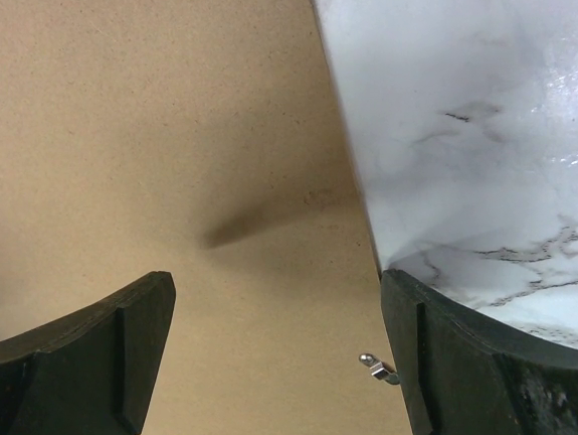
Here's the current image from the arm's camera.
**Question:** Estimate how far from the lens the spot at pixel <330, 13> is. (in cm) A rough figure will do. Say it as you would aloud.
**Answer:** eleven centimetres

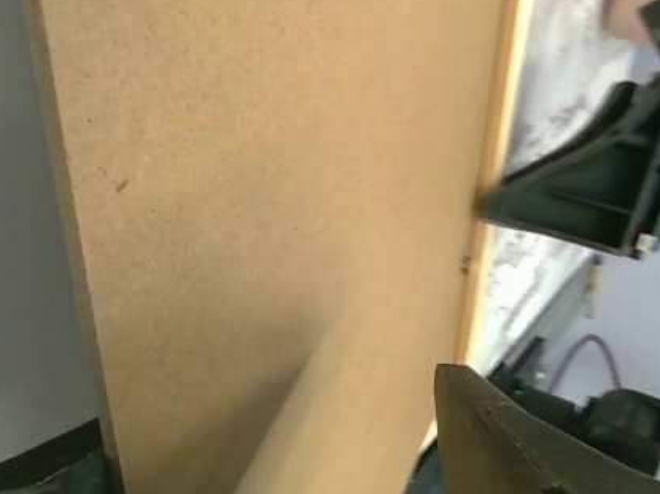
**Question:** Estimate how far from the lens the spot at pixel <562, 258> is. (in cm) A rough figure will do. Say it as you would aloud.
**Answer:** sixty-four centimetres

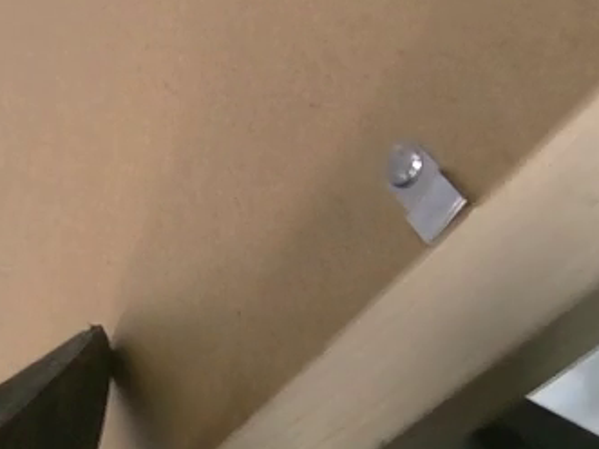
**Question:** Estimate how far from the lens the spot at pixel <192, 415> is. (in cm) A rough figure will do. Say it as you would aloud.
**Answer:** twelve centimetres

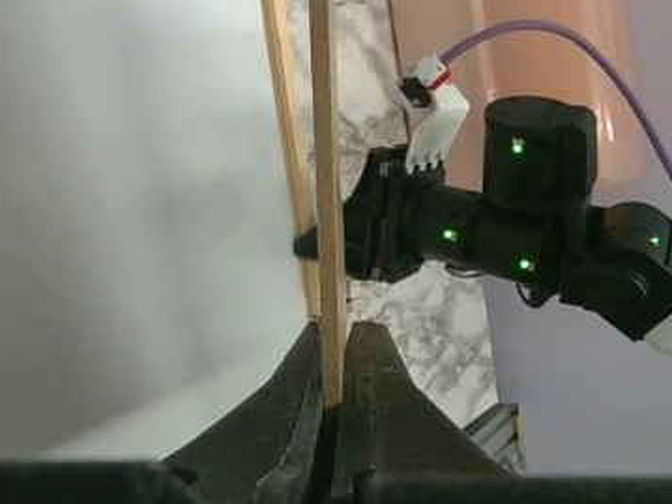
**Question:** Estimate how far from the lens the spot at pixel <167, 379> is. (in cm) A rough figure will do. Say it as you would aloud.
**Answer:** forty-nine centimetres

